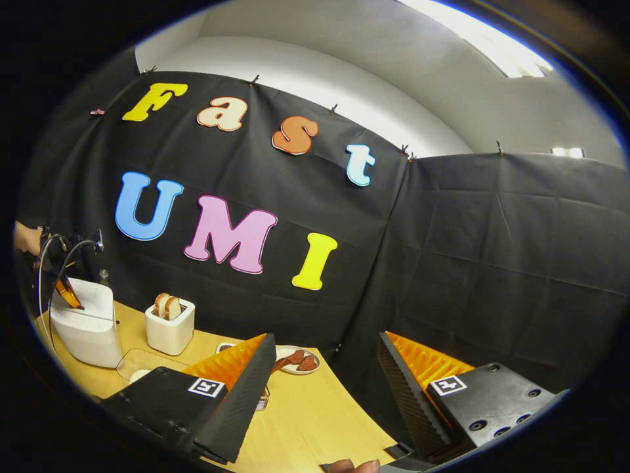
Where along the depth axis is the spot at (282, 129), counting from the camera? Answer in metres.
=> 0.925 m or so.
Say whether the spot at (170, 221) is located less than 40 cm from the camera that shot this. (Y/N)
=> N.
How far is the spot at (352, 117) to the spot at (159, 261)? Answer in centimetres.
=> Roughly 144.1 cm.
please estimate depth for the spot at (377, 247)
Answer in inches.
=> About 44.3 in.
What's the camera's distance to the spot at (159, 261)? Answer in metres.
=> 0.726 m, roughly.
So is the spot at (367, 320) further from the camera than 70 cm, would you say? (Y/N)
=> Y.
